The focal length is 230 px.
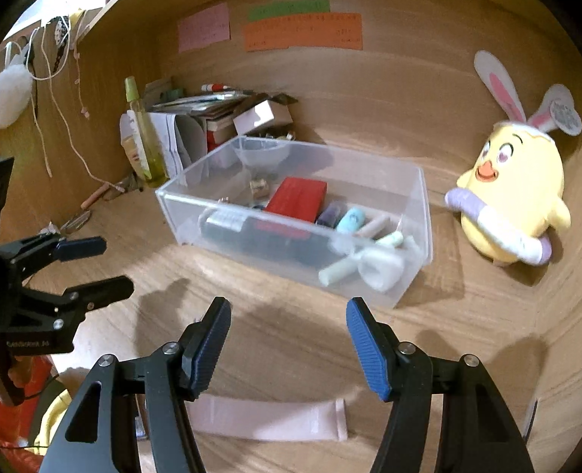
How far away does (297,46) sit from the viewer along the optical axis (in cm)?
29.1

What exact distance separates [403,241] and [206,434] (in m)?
0.27

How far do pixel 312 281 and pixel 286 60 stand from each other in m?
0.36

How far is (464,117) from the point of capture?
0.800 ft

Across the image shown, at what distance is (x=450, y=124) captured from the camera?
10.38 inches

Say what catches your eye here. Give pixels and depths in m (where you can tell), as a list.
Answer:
- clear plastic box [416, 235]
- green spray bottle [145, 137]: 0.329 m
- yellow chick plush [515, 194]
- red case [299, 198]: 0.272 m
- pink strap [268, 417]: 0.125 m
- white tape roll [378, 273]: 0.170 m

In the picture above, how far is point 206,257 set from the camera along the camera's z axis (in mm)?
253

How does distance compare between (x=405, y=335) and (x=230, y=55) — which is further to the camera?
(x=230, y=55)

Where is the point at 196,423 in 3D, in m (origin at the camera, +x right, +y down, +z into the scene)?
(-0.067, 0.133, 0.116)

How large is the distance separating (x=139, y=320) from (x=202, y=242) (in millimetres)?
113

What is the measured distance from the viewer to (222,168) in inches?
11.93

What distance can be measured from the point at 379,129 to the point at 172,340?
0.40m

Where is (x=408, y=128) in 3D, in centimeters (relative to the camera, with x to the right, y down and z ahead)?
(18.4, -17.0, 30.5)

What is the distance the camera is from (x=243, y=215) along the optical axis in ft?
0.61

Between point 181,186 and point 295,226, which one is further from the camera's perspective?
point 181,186

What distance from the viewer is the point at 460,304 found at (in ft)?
0.62

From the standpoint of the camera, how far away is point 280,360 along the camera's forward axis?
167mm

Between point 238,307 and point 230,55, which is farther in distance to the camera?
point 230,55
